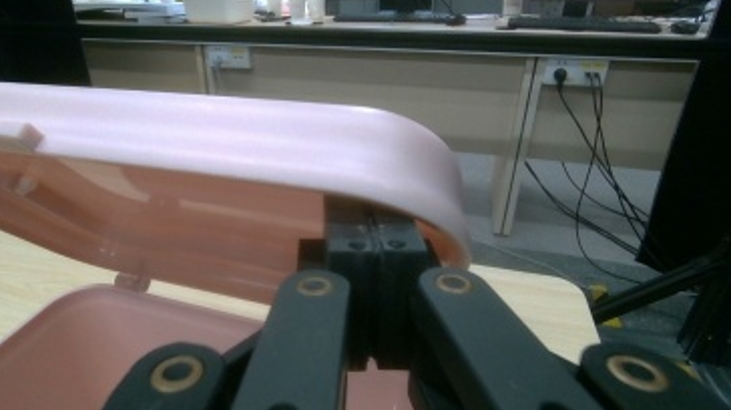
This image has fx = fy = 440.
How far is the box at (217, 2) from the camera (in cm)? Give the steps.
Real span: about 25.3 cm
Opposite edges: (183, 2), (252, 2)
Span in pixels = 252 - 183 = 69 px
Depth = focal length * real span / span in pixels = 440 * 25.3 / 69 = 161.3 cm
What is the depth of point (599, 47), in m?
0.87
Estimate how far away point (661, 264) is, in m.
1.17
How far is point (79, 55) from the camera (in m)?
1.51
